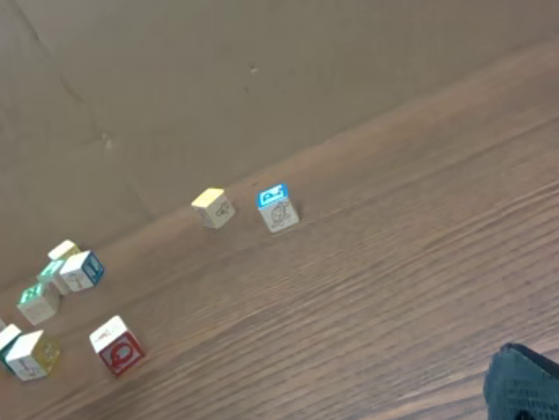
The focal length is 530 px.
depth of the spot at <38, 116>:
22.9 inches
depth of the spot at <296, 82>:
23.6 inches
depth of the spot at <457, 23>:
23.2 inches
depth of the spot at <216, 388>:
14.6 inches
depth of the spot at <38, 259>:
26.5 inches
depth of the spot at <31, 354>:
18.0 inches
